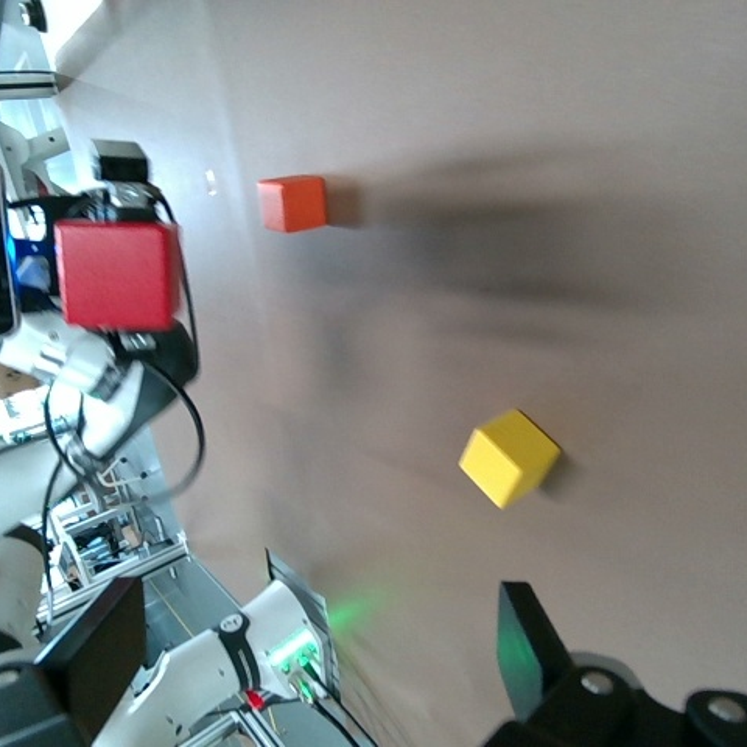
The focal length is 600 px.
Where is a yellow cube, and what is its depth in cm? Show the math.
Pixel: (511, 455)
Endpoints: (478, 486), (537, 426)
Apparent span = √((537 - 478)² + (486 - 426)²) = 84 px
True span ≈ 6.5 cm
Distance = focal length · true span / apparent span = 600 · 6.5 / 84 = 46.4 cm
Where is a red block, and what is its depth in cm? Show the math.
Pixel: (293, 201)
Endpoints: (260, 203), (326, 203)
Apparent span = 326 - 260 = 66 px
True span ≈ 6.6 cm
Distance = focal length · true span / apparent span = 600 · 6.6 / 66 = 60.0 cm
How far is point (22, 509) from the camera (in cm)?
57.9
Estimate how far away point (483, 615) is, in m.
0.607
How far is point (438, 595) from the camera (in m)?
0.662
